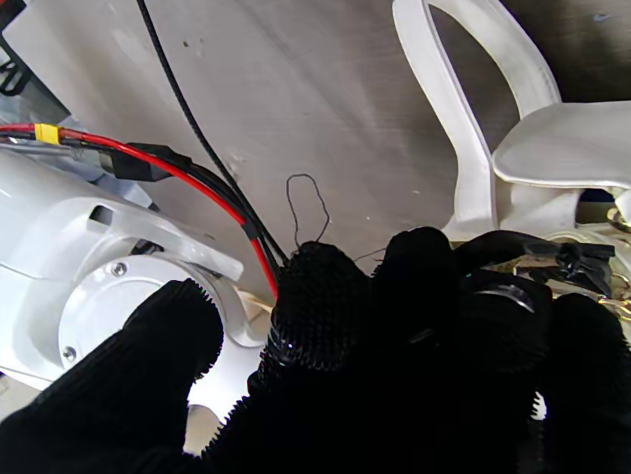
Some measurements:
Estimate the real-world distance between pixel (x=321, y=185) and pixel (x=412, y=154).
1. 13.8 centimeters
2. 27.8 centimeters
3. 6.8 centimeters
1
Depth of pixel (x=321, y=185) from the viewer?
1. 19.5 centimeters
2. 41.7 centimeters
2
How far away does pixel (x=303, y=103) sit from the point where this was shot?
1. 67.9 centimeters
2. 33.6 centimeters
2
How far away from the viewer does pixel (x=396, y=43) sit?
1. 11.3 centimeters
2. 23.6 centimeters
2
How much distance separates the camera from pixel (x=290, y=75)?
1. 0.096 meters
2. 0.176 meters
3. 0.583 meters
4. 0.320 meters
4
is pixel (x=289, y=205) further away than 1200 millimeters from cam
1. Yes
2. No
2
